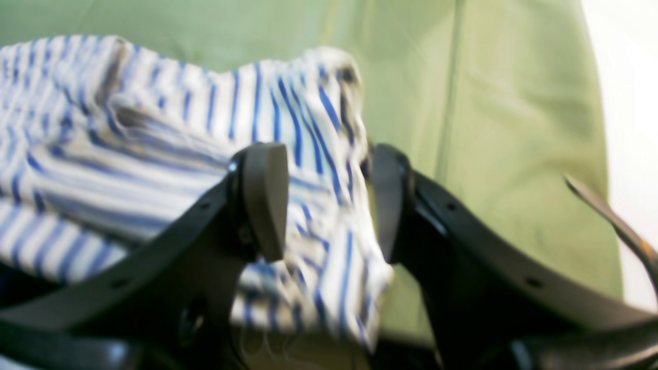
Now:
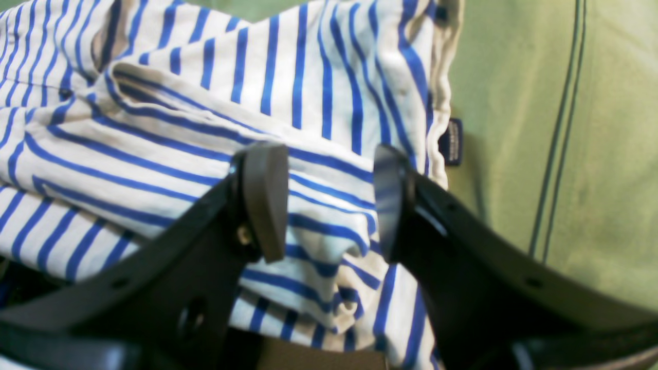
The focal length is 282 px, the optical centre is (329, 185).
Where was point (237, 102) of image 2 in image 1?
[210, 134]
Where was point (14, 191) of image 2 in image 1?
[11, 206]
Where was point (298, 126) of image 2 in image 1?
hidden
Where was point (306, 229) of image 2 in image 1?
hidden
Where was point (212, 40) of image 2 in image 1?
[189, 86]
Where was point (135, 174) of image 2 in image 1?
[127, 187]
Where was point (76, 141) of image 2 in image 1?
[75, 161]
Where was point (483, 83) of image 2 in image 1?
[392, 124]
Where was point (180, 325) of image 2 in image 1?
on the gripper
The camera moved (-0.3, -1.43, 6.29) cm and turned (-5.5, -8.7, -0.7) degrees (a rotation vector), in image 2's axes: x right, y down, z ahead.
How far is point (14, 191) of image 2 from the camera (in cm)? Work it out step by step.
Same point in image 1: (11, 206)
Lens distortion: too large to triangulate
Depth by eye ≈ 16.9 cm
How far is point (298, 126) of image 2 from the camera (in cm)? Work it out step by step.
Same point in image 1: hidden, so can't triangulate
Depth by eye ≈ 17.1 cm
